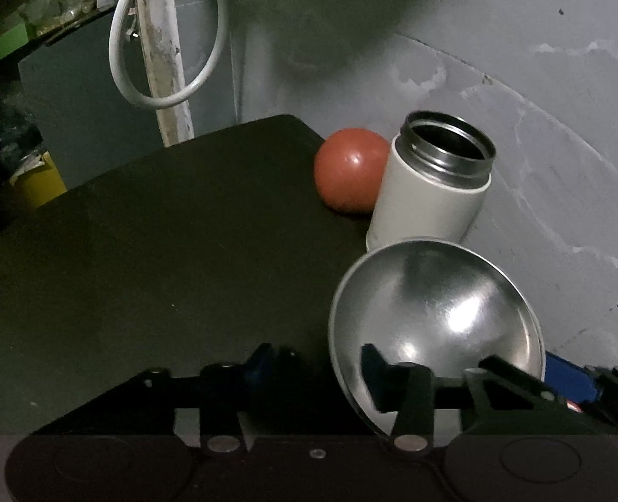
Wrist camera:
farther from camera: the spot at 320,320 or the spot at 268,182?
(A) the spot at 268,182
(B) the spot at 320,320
(A) the spot at 268,182
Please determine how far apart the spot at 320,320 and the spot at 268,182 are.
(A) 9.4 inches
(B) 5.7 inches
(B) 5.7 inches
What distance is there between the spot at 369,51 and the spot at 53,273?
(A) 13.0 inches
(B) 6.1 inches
(A) 13.0 inches
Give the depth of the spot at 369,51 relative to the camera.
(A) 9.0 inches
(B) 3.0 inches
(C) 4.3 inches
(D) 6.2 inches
(A) 9.0 inches
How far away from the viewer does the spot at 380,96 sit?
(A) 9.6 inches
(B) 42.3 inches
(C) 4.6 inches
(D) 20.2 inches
(A) 9.6 inches
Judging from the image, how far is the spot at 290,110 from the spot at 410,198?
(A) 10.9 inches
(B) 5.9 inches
(A) 10.9 inches
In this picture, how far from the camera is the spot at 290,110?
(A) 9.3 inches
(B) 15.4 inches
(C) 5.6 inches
(B) 15.4 inches
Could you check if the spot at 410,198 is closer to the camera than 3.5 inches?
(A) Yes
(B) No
(B) No
